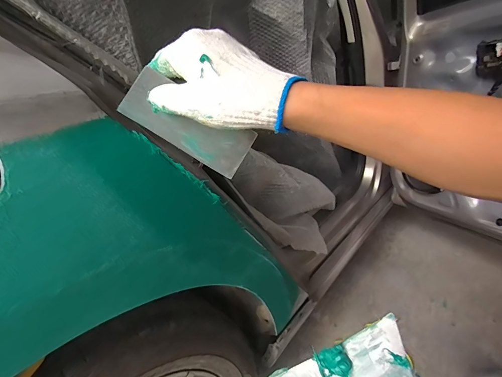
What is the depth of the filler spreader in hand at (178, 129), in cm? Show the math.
Edge pixels: (130, 87), (244, 157)
True size ≈ 13.9 cm
Size in the image = √((244 - 130)² + (157 - 87)²) = 134 px
Focal length ≈ 300 px
Distance from the camera = focal length · true size / size in the image = 300 · 13.9 / 134 = 31.1 cm
